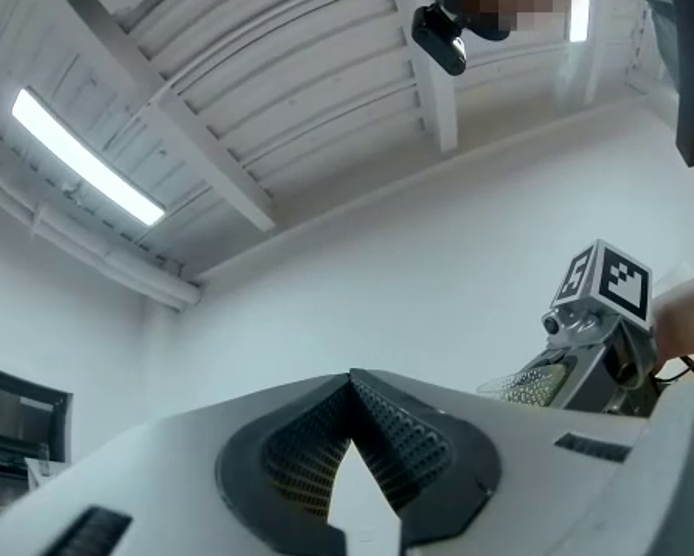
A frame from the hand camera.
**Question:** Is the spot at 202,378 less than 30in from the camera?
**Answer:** No.

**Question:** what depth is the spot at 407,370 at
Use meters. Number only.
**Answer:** 1.251

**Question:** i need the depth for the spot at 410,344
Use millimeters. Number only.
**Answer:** 1303

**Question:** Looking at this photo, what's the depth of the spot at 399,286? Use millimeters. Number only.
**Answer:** 1458

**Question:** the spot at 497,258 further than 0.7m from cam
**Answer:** Yes.

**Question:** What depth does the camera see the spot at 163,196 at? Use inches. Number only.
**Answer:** 62.0

